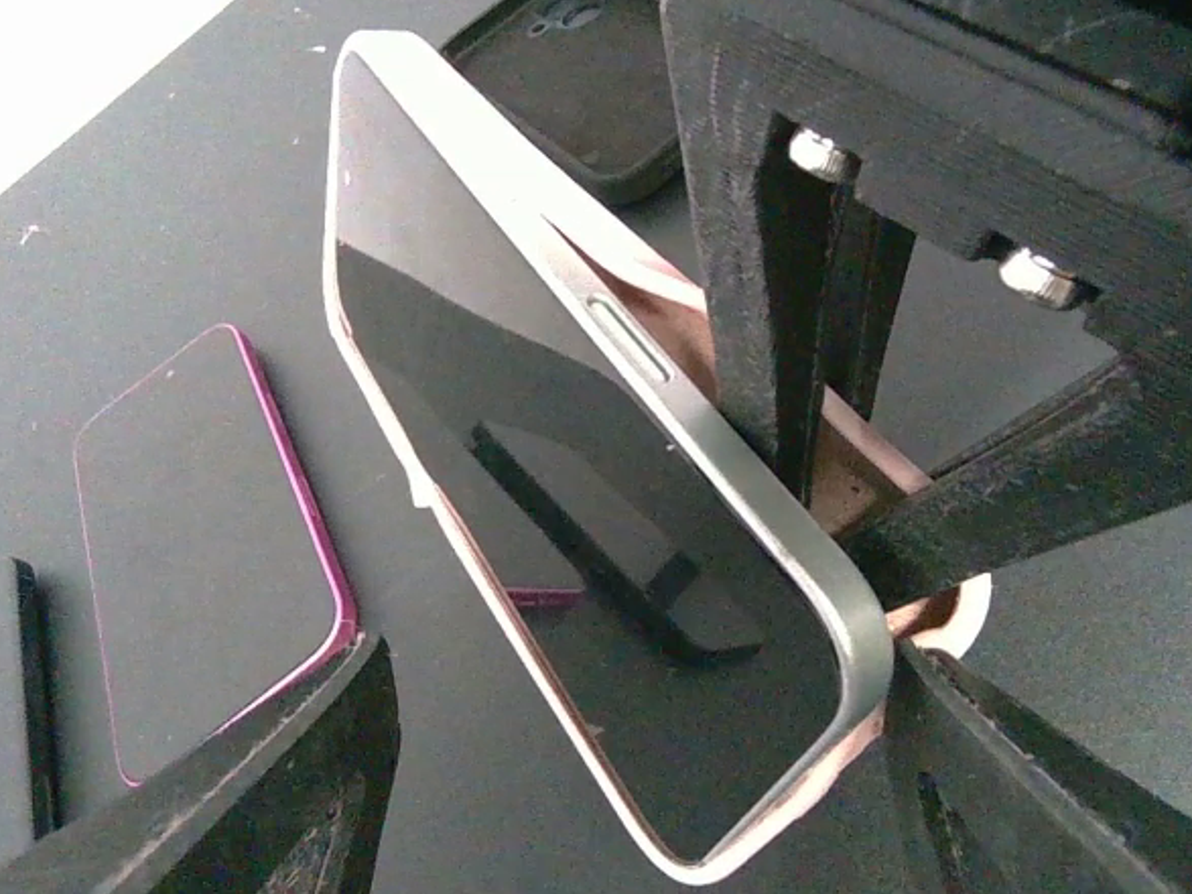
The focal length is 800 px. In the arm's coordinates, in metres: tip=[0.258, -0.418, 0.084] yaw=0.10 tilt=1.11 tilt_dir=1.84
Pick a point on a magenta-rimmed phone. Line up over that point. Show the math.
Magenta-rimmed phone: at (220, 592)
Where the gripper would land: (683, 731)
Offset right in the picture ≈ -0.145 m
Offset up in the picture ≈ 0.059 m
Picture right, in the arm's axes = (cos(yaw), sin(yaw)) = (cos(0.10), sin(0.10)) = (0.995, 0.100)
Picture up, in the arm's axes = (-sin(yaw), cos(yaw)) = (-0.100, 0.995)
Move = offset right × picture right + offset up × picture up = -0.145 × (0.995, 0.100) + 0.059 × (-0.100, 0.995) = (-0.150, 0.044) m
New position = tip + move = (0.258, -0.418) + (-0.150, 0.044) = (0.108, -0.374) m
Distance to move = √((-0.150)² + 0.044²) = 0.156 m
Lined up to begin with (within 0.02 m)? 0.156 ≥ 0.02, so no
